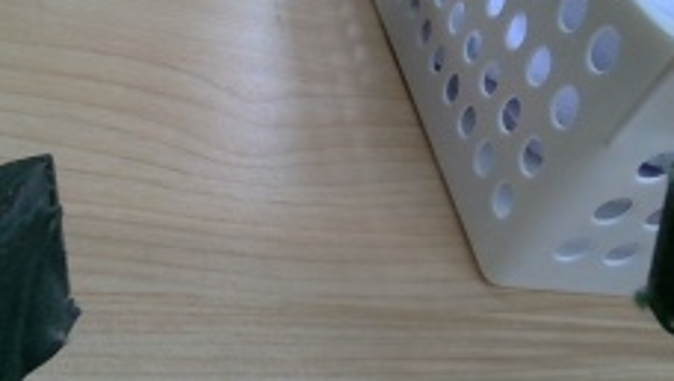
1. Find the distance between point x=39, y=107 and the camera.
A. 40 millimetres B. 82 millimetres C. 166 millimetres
C. 166 millimetres
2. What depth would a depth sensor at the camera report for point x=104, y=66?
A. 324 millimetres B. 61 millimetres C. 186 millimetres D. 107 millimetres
C. 186 millimetres
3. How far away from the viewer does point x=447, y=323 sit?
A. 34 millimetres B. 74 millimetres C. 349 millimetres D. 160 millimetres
D. 160 millimetres
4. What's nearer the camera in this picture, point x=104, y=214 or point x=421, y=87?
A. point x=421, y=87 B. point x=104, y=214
B. point x=104, y=214
